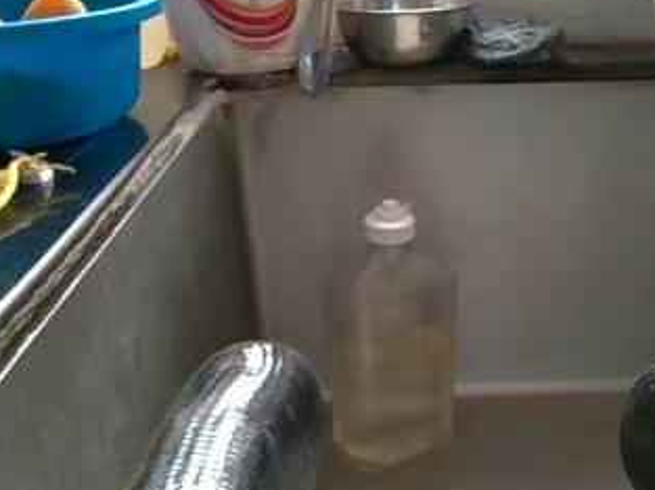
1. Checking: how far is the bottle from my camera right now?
50.9 centimetres
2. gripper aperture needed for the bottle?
7.7 centimetres
